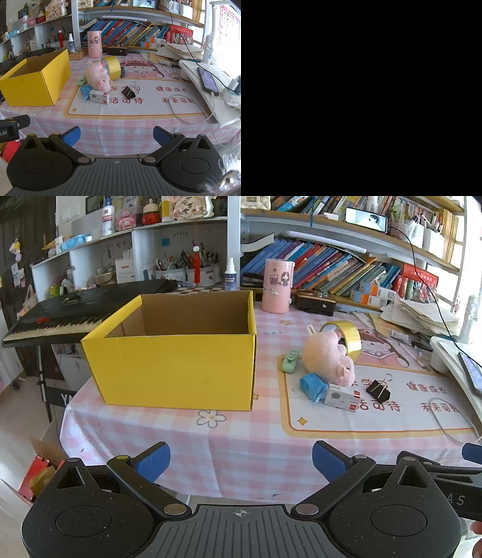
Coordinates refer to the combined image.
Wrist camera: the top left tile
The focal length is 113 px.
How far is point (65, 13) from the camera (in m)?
0.542
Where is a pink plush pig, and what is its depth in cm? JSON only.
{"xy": [98, 76], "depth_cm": 33.0}
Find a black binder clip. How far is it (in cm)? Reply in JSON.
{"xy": [128, 92], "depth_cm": 34.0}
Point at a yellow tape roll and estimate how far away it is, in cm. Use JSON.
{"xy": [113, 69], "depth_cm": 36.4}
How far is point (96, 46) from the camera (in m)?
0.586
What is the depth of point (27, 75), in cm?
23.0
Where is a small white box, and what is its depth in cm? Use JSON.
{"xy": [99, 97], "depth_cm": 30.8}
